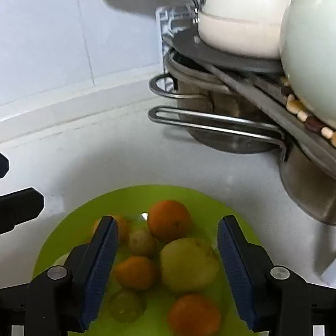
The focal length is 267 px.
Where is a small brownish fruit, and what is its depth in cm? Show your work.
Position in the image: (143, 242)
Edge pixels: (128, 240), (158, 244)
Size in the image = sqrt((158 - 128)^2 + (244 - 240)^2) = 30 px
Actual size ≈ 2.8 cm
Distance from the camera = focal length * actual size / size in the image = 267 * 2.8 / 30 = 24.9 cm
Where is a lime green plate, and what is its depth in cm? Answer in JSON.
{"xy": [60, 242], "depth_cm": 24.6}
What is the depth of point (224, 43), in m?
0.28
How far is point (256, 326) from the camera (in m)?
0.06
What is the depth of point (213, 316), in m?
0.17
